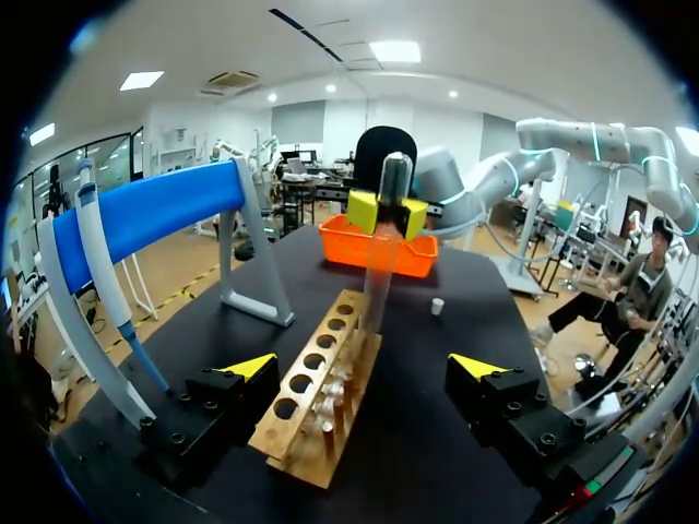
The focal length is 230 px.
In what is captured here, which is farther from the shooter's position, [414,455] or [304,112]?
[304,112]

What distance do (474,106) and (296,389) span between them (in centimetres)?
541.7

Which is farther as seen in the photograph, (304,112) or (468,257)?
(304,112)

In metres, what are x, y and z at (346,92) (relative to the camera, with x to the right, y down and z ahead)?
(-0.295, -3.834, 3.806)

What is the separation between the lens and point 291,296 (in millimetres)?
449

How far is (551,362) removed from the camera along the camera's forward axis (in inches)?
45.57

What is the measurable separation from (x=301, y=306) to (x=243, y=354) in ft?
0.493

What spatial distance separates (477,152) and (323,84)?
139.66 inches

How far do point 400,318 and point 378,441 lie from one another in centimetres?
23.6

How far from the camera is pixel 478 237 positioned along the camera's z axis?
353.9cm

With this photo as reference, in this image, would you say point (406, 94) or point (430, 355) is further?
point (406, 94)

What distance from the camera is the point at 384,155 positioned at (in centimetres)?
22.9

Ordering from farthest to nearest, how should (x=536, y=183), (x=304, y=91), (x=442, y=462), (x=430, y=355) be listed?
(x=304, y=91)
(x=536, y=183)
(x=430, y=355)
(x=442, y=462)

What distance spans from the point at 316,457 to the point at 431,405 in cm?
15.9

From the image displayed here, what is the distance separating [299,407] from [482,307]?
0.431 m

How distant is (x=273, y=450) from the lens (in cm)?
12.7

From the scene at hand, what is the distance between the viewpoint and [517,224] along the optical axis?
3.930 metres

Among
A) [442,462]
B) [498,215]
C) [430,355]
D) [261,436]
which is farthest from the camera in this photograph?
[498,215]

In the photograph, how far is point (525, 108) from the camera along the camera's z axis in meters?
2.509

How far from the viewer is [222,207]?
24.9 cm

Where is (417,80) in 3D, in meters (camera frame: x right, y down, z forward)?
(0.937, -3.179, 2.745)

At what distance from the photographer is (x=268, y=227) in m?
2.554

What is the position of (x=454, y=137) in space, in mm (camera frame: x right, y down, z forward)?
(2072, -3002, 4169)
